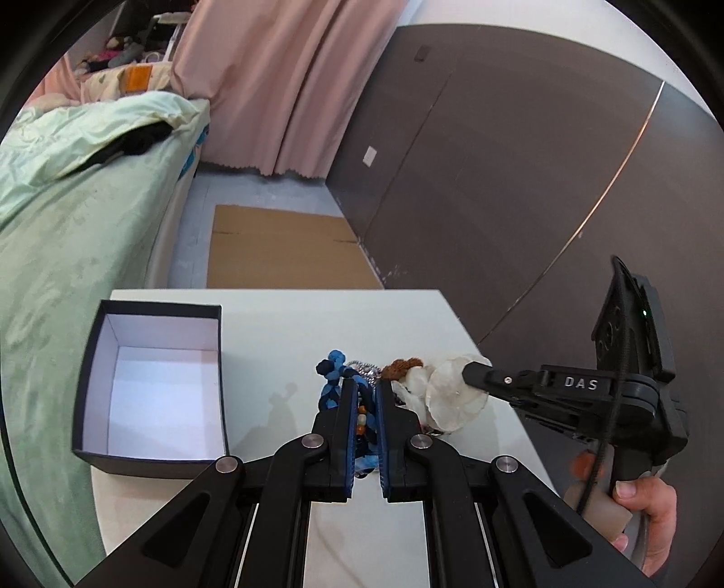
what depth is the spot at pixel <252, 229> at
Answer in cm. The camera is 107.6cm from the spot at pixel <252, 229>.
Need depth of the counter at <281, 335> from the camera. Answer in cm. Maybe 26.2cm.
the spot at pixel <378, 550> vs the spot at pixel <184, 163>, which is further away My answer is the spot at pixel <184, 163>.
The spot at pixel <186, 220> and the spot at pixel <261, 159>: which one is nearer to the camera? The spot at pixel <186, 220> is closest.
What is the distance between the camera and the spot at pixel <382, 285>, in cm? About 114.1cm.
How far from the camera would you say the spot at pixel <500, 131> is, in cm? Estimated at 62.0cm.
